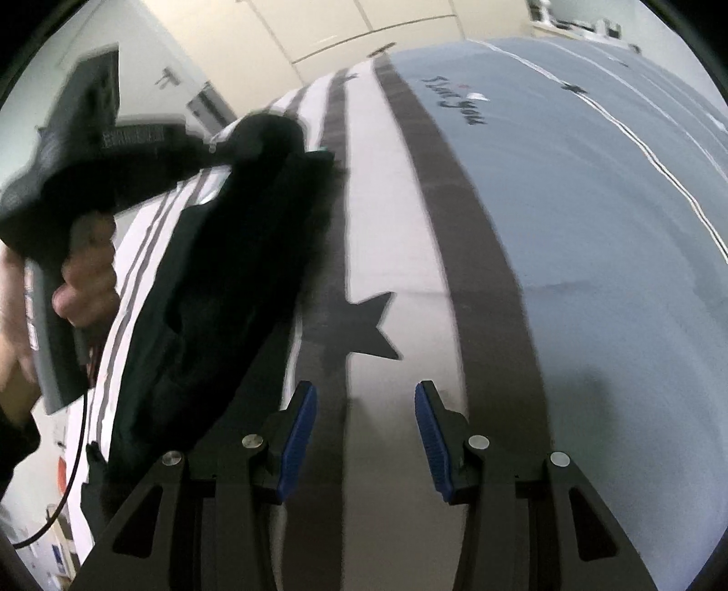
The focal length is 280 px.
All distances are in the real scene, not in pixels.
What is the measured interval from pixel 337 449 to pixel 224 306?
0.126 meters

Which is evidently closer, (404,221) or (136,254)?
(404,221)

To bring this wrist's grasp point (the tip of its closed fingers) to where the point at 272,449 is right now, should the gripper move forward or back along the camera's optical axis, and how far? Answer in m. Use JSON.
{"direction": "back", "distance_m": 0.055}

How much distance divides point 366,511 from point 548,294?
15.7 centimetres

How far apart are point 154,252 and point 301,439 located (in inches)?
21.28

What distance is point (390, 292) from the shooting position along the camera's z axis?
0.181 m

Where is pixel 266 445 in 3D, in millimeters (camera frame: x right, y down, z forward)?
(-30, 40, 75)

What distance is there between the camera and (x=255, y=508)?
0.169 ft

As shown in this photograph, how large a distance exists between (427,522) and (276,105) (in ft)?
2.686

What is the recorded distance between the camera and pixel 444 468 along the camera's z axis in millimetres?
69

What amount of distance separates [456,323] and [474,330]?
1.2 cm

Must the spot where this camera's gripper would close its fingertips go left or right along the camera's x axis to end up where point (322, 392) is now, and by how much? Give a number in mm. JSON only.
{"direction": "left", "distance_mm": 28}

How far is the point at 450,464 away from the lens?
2.72 inches

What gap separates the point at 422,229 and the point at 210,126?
68.58 inches

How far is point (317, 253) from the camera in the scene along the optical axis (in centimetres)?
22.3

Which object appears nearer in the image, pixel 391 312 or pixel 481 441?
pixel 481 441

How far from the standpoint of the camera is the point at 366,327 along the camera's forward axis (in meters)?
0.177

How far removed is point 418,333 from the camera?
15.9 cm

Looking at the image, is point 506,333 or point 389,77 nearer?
point 506,333

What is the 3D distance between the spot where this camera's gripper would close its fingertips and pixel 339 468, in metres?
0.054

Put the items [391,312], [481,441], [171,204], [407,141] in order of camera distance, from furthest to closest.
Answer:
[171,204]
[407,141]
[391,312]
[481,441]

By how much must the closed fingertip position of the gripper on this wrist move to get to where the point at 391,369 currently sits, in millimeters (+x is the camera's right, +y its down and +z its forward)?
(13, -4, 27)

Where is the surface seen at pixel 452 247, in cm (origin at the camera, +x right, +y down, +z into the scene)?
(5.7, -4.3, 17.5)

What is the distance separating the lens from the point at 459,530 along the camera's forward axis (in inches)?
3.99

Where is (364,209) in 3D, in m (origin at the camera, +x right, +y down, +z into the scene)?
(-0.001, -0.088, 0.228)

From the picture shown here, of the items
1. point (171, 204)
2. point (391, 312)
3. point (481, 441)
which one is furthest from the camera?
point (171, 204)

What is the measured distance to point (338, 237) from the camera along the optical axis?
0.224 m
